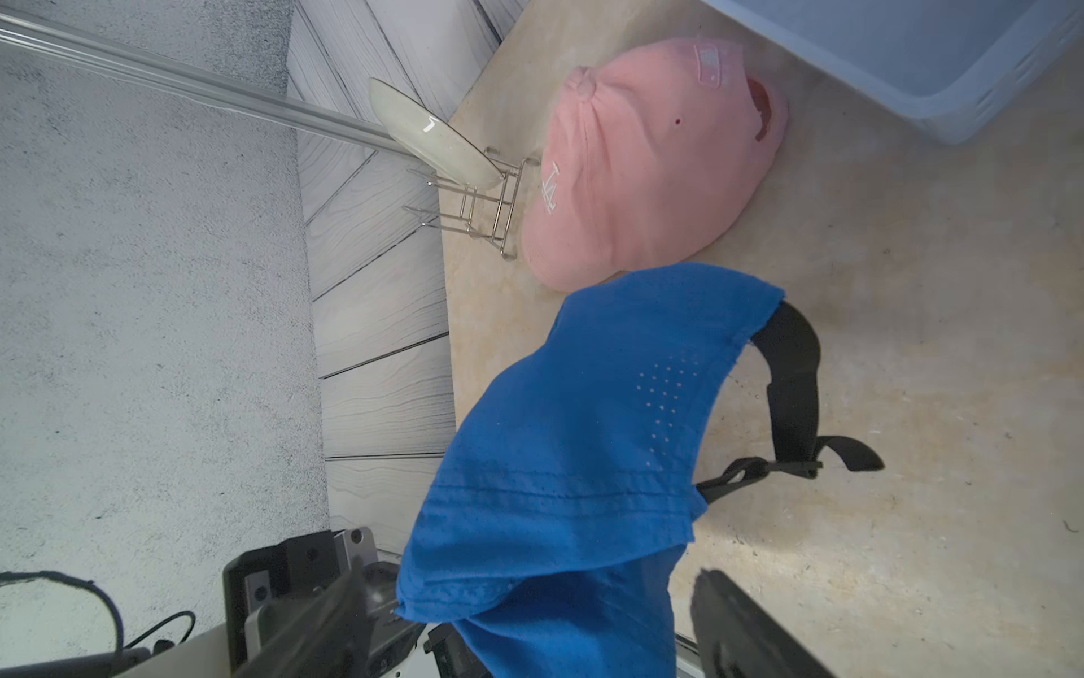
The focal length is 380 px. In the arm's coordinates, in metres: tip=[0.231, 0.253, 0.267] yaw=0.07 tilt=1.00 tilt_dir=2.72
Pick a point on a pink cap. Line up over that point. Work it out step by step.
Pink cap: at (664, 137)
Going straight down, the gripper lands at: (858, 436)
Offset right in the picture: about -0.089 m
Offset up in the picture: about 0.183 m
Picture right, in the arm's axes = (cos(yaw), sin(yaw)) = (cos(0.07), sin(0.07)) = (0.998, 0.070)
Picture up, in the arm's axes = (-sin(yaw), cos(yaw)) = (-0.070, 0.998)
Move = offset right * picture right + offset up * picture up = -0.089 * (0.998, 0.070) + 0.183 * (-0.070, 0.998) = (-0.102, 0.176) m
Goal = tip + move = (0.231, 0.253) + (-0.102, 0.176) = (0.129, 0.429) m
Distance to move = sqrt((-0.102)^2 + 0.176^2) = 0.203 m
Lined up before moving (within 0.02 m)? 0.203 >= 0.02, so no
